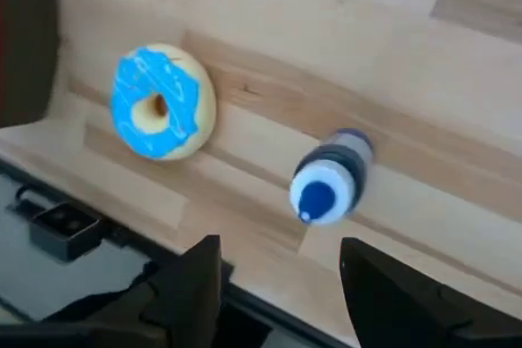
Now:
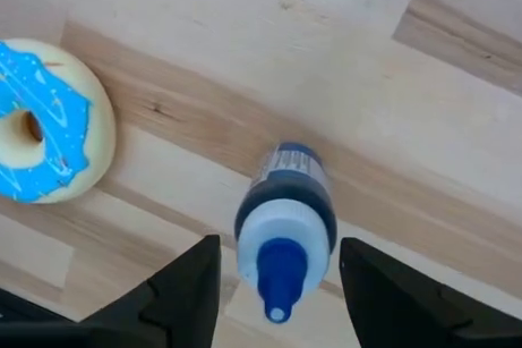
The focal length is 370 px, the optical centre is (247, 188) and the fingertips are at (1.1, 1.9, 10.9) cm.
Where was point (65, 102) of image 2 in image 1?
[182, 85]
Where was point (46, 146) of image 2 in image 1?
[170, 117]
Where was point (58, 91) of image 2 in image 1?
[178, 77]
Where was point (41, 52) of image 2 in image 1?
[168, 51]
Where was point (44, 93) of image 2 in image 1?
[169, 79]
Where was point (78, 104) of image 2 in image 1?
[191, 86]
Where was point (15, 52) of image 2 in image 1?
[152, 53]
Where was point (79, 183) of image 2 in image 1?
[191, 143]
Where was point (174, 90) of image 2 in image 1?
[259, 72]
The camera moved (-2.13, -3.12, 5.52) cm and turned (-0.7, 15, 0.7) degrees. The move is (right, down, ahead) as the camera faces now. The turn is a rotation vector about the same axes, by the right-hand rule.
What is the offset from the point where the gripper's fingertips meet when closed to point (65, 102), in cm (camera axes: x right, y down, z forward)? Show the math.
Same point in image 1: (182, 85)
Lens distortion: small
Corrected for the turn = (182, 85) rotated by (0.7, -15, -0.7) degrees = (73, 72)
Parallax in y = 72 − 102 = -30 px
Pixels from centre = 72 − 188 = -116 px
Depth = (focal length × move down − pixels from centre × move ahead) ÷ parallax = (370 × (-3.12) − (-116) × 5.52) ÷ (-30) = (-1154.4 − (-640.32)) ÷ (-30) = -514.08 ÷ (-30) = 17.1 cm
Right of the camera = (x − centre x) × depth ÷ focal length = (65 − 247) × 17.1 ÷ 370 = -8.4 cm
Down from the camera = (y − centre y) × depth ÷ focal length = (102 − 188) × 17.1 ÷ 370 = -4.0 cm
From the fingertips = (right, down, depth) − fingertips = (-8.4, -4.0, 17.1) − (1.1, 1.9, 10.9) = (-9.5, -5.9, 6.2) cm
Would closing now pinch that exact spot? no
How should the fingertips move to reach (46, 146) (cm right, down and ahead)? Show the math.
Same point in image 1: (170, 117)
Lens distortion: small
Corrected for the turn = (170, 117) rotated by (0.7, -15, -0.7) degrees = (59, 107)
Parallax in y = 107 − 146 = -39 px
Pixels from centre = 107 − 188 = -81 px
Depth = (focal length × move down − pixels from centre × move ahead) ÷ parallax = (370 × (-3.12) − (-81) × 5.52) ÷ (-39) = (-1154.4 − (-447.12)) ÷ (-39) = -707.28 ÷ (-39) = 18.1 cm
Right of the camera = (x − centre x) × depth ÷ focal length = (46 − 247) × 18.1 ÷ 370 = -9.8 cm
Down from the camera = (y − centre y) × depth ÷ focal length = (146 − 188) × 18.1 ÷ 370 = -2.1 cm
From the fingertips = (right, down, depth) − fingertips = (-9.8, -2.1, 18.1) − (1.1, 1.9, 10.9) = (-10.9, -4.0, 7.2) cm
Would closing now pinch that exact spot? no
